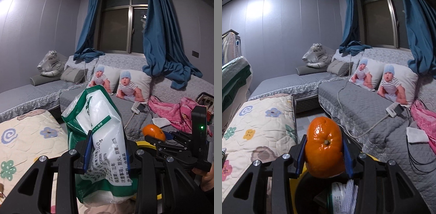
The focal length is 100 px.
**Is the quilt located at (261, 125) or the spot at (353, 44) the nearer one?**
The quilt located at (261, 125) and the spot at (353, 44) differ in depth, and the closer of them is the quilt located at (261, 125).

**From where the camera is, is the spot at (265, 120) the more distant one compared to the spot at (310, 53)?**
Nope

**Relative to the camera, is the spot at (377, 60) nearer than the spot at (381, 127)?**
Nope

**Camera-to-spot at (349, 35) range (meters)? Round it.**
The camera depth at the spot at (349, 35) is 1.40 m.

